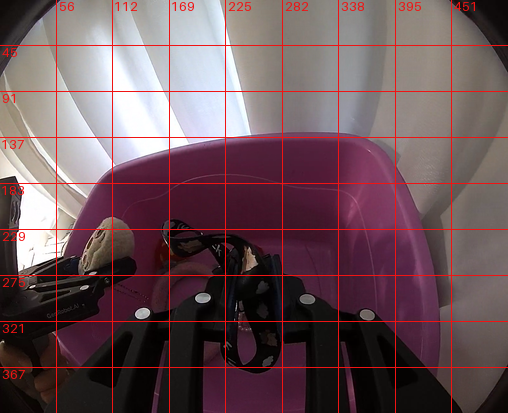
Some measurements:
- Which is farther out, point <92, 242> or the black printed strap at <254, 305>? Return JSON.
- {"answer": "point <92, 242>"}
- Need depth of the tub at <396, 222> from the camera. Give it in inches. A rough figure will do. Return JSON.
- {"answer_in": 5}
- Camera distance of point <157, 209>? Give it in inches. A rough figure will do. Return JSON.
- {"answer_in": 11}
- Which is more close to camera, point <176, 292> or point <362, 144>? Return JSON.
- {"answer": "point <362, 144>"}
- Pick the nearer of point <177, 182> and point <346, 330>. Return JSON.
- {"answer": "point <346, 330>"}
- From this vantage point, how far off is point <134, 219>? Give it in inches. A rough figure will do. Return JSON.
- {"answer_in": 11}
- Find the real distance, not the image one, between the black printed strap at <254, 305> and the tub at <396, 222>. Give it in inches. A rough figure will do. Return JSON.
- {"answer_in": 5}
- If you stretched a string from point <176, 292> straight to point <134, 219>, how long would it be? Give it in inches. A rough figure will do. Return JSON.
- {"answer_in": 5}
